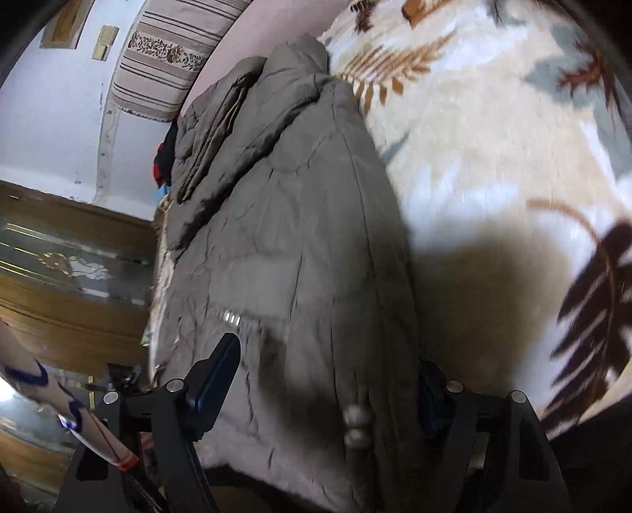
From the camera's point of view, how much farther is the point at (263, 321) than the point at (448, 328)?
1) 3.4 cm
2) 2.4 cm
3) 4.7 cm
3
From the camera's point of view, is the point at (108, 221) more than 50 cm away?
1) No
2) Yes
2
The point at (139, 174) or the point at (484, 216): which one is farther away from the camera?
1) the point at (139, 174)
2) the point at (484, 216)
1
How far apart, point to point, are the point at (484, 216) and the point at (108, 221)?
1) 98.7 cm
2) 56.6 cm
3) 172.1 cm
3
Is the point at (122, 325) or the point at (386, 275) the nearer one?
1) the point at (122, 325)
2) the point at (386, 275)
2
